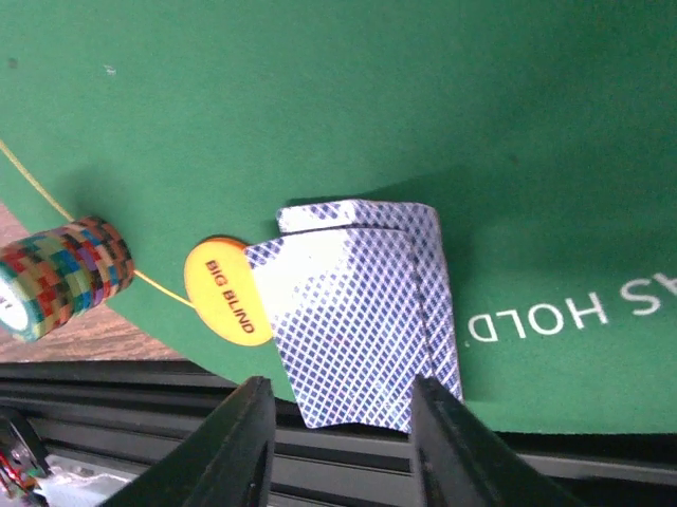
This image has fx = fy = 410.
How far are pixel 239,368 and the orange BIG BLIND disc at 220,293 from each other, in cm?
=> roughly 4.2 cm
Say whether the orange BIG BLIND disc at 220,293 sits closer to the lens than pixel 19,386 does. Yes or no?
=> yes
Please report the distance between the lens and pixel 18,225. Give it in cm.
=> It's 23.3 cm away.
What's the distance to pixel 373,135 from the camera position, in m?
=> 0.119 m or so.
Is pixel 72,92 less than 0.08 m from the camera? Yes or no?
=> no
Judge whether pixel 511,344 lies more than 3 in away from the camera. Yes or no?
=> yes
